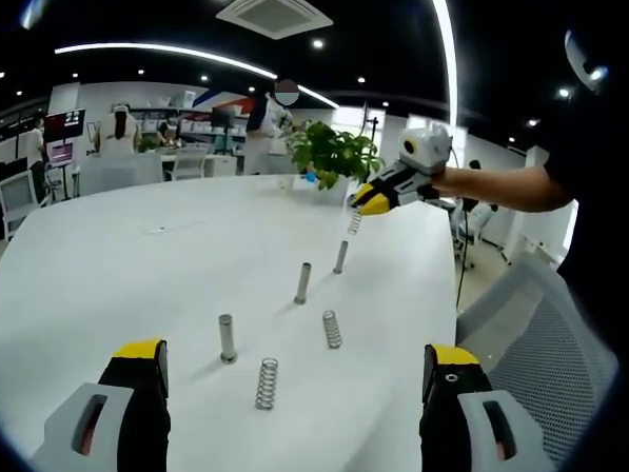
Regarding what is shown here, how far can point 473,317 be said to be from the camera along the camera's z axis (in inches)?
11.03

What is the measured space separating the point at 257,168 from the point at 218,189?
0.69m

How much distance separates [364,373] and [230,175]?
333.5 centimetres

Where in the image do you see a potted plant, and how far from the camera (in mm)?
(332, 153), 808 mm

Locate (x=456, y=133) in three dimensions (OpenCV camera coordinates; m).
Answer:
(3.190, -2.289, 3.834)

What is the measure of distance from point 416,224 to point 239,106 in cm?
551.1

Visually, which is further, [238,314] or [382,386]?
[238,314]

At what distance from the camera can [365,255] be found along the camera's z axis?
0.48 m

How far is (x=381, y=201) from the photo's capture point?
324mm

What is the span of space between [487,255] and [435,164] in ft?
14.95

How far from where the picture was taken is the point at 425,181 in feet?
1.03

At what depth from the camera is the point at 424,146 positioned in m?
0.29

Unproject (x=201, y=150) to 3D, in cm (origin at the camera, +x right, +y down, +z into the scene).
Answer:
(-151.4, -118.6, 259.7)

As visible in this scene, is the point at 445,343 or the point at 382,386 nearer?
the point at 382,386

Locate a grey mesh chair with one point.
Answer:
(543, 330)

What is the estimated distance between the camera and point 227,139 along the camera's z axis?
144.72 inches

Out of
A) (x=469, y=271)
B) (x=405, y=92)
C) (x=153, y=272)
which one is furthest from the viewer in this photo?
(x=405, y=92)

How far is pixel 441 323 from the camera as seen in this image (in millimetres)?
281

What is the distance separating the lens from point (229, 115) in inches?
136.17
